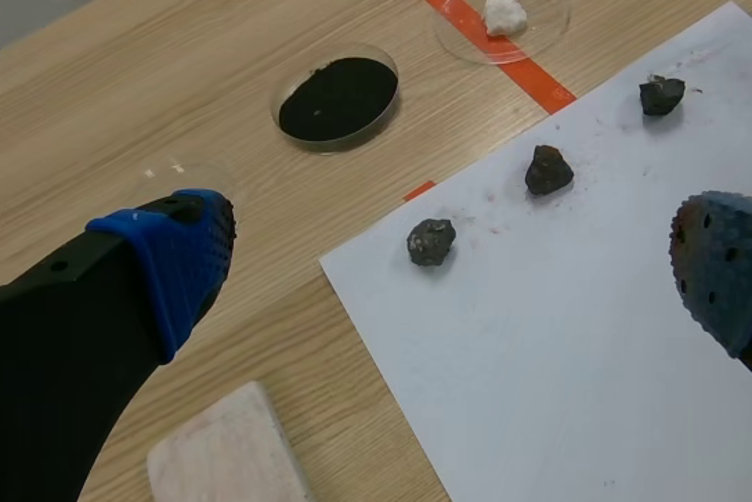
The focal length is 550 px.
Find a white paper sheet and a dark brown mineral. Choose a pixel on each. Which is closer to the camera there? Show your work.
White paper sheet: at (572, 408), depth ≈ 23.9 cm
Dark brown mineral: at (431, 238), depth ≈ 28.1 cm
Comparison: 23.9 < 28.1
Answer: white paper sheet
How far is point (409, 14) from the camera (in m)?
0.402
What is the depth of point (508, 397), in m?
0.247
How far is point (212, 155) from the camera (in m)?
0.369
